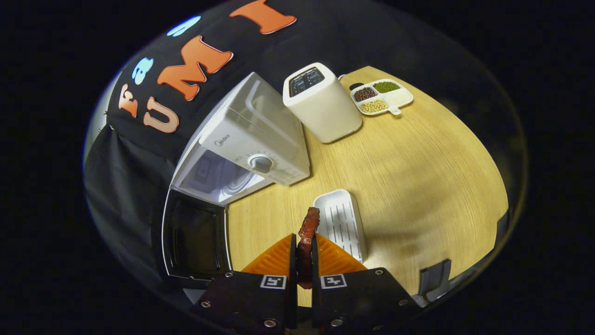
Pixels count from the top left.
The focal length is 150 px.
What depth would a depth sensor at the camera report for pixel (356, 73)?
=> 17.5in
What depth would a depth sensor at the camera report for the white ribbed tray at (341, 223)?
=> 9.6in
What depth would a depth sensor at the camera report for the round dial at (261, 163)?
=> 10.2in
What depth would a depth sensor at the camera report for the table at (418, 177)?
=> 8.5in
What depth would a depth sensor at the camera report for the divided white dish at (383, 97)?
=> 12.4in
